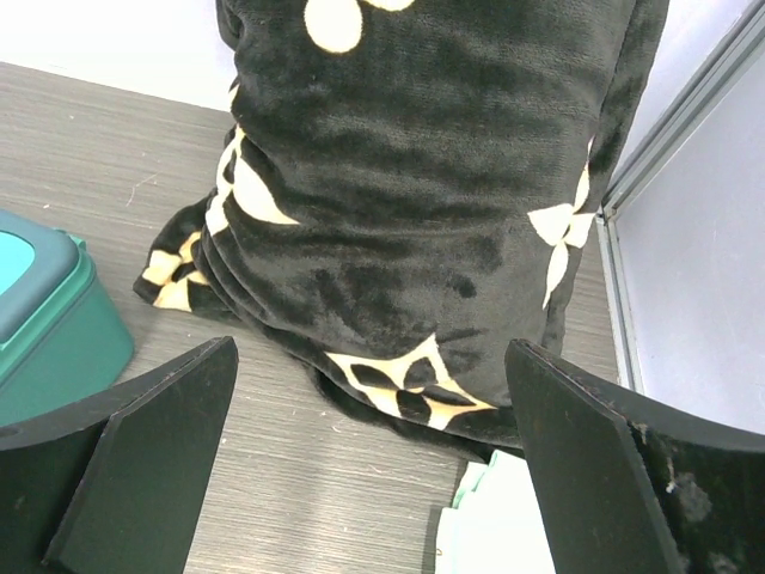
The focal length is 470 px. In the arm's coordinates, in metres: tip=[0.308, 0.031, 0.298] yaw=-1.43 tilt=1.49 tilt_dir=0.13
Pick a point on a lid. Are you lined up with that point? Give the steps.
Lid: pixel (38, 256)
Going straight down, the gripper lands at: (318, 515)
Offset right in the picture ≈ -0.194 m
Offset up in the picture ≈ 0.116 m
Picture right, in the arm's axes = (cos(yaw), sin(yaw)) = (cos(-1.43), sin(-1.43)) = (0.140, -0.990)
Picture up, in the arm's axes = (-sin(yaw), cos(yaw)) = (0.990, 0.140)
Move = offset right · picture right + offset up · picture up = -0.194 · (0.140, -0.990) + 0.116 · (0.990, 0.140) = (0.088, 0.208) m
New position = tip + move = (0.308, 0.031) + (0.088, 0.208) = (0.396, 0.239) m
Distance to move = √(0.088² + 0.208²) = 0.226 m
Lined up (within 0.02 m)? 0.226 ≥ 0.02, so no
